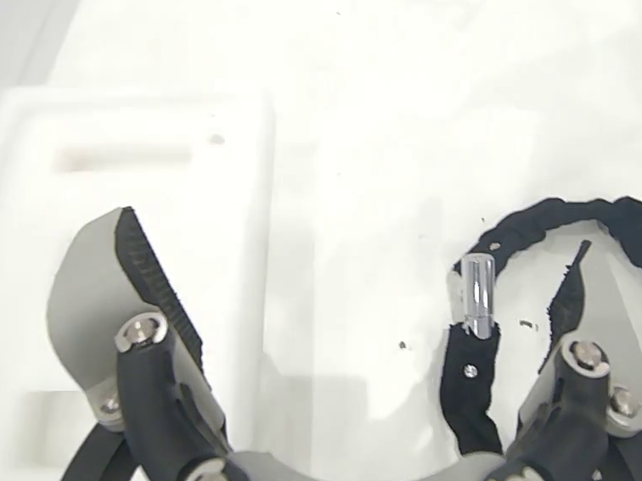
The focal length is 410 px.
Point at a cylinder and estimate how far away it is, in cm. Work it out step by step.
Position in the image: (478, 295)
Opposite edges: (477, 253), (477, 337)
Span in the image = 337 - 253 = 84 px
Real span ≈ 5.0 cm
Distance from the camera = focal length · real span / span in the image = 410 · 5.0 / 84 = 24.4 cm
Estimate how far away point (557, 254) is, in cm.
28.5
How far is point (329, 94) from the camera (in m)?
0.34
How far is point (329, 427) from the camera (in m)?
0.24
